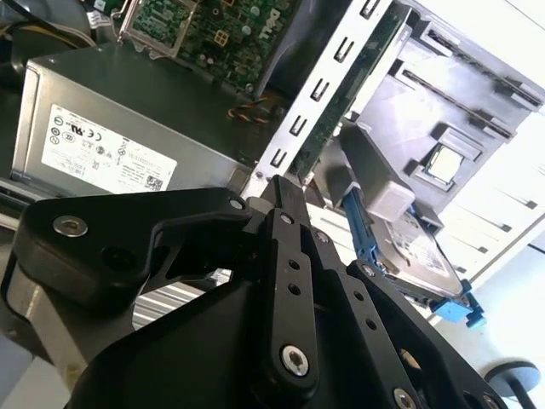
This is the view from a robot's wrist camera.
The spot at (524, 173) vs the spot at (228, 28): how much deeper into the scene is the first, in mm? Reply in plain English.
The depth gap between the spot at (228, 28) and the farther spot at (524, 173) is 87 mm.
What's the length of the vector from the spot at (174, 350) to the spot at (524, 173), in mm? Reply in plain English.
The Euclidean distance from the spot at (174, 350) to the spot at (524, 173) measures 458 mm.
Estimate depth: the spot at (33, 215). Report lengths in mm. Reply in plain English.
From the viewpoint of this photo, the spot at (33, 215) is 69 mm away.
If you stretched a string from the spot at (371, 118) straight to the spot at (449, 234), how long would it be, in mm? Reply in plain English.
The spot at (449, 234) lies at a distance from the spot at (371, 118) of about 201 mm.
